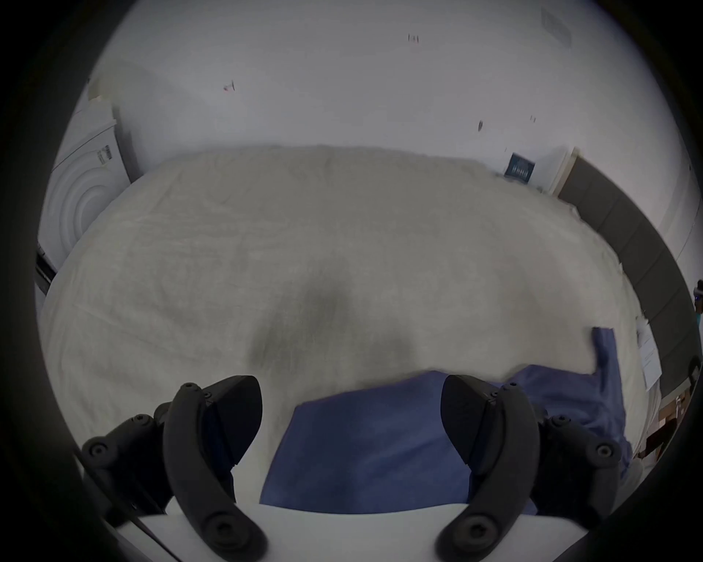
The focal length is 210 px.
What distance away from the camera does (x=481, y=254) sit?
0.285 m

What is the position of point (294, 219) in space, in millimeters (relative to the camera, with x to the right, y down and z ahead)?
(-88, -94, 297)

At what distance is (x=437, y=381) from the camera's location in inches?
6.42

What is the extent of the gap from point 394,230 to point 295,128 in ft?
2.154

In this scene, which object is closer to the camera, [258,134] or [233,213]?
[233,213]

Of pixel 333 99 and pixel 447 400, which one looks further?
pixel 333 99

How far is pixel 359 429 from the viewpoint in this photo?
0.137 metres

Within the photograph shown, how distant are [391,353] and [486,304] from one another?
145 mm

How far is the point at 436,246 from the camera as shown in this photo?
11.17 inches

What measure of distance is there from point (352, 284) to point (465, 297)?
139 mm

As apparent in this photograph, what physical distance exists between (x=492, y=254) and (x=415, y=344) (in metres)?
0.224

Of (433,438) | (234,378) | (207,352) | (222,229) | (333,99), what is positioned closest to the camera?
(234,378)

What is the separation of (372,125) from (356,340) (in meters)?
0.776

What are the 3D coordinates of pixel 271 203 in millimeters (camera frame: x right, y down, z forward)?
(-140, -135, 325)

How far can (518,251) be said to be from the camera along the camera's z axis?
0.305 meters

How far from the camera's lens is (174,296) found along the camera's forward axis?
0.194m

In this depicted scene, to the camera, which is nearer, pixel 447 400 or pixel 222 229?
pixel 447 400

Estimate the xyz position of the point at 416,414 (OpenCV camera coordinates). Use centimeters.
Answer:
(5.4, 11.2, 14.6)

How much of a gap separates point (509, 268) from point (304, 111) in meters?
0.793

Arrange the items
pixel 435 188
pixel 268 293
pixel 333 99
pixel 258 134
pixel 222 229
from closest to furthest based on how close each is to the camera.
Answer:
pixel 268 293, pixel 222 229, pixel 435 188, pixel 333 99, pixel 258 134

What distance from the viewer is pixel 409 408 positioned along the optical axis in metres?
0.149

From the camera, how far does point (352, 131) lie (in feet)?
2.124

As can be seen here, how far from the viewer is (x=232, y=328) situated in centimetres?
18.1
